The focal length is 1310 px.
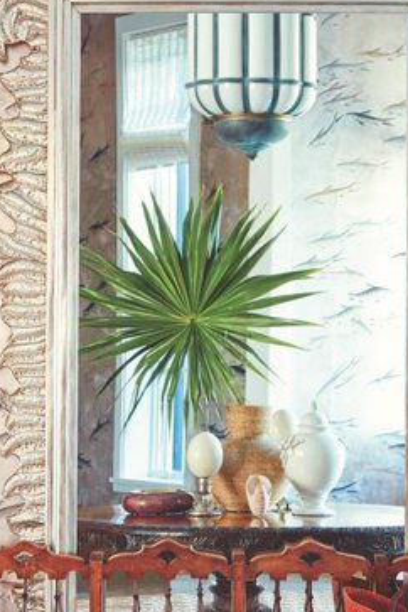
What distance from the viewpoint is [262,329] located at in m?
3.48

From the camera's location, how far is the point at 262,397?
137 inches

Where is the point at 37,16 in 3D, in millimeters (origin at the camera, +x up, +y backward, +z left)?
(765, -3511, 438)

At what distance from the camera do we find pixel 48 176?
350 cm

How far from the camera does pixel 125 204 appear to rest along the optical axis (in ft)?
11.5

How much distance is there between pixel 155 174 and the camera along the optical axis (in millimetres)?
3498

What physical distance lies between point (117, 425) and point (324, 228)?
2.49 ft

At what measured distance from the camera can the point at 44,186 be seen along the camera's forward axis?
11.5 feet

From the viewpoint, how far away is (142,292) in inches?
138

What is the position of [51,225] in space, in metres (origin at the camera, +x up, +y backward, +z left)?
(0.21, -3.50, 0.40)

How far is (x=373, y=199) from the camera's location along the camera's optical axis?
3470 mm

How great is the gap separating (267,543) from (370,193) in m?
0.97

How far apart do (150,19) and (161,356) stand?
2.93ft

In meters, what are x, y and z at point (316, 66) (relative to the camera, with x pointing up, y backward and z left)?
(0.63, -3.49, -0.30)

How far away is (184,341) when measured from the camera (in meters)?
3.51

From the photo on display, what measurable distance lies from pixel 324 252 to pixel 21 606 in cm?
124

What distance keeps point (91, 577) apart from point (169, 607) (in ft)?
0.71

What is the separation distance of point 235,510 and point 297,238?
739 millimetres
